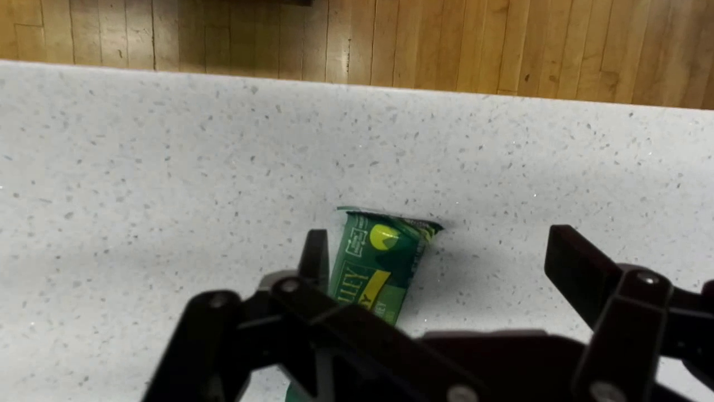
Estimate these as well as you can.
Question: What's the range from the camera to the bar @ (377, 263)? Measure in centimetres. Reply in plain English.
Answer: That's 21.0 cm.

Question: Tell me if the point at (49, 170) is beyond 30 cm from the camera.
Answer: No

Question: The point at (515, 188) closer than the point at (323, 277)?
Answer: No

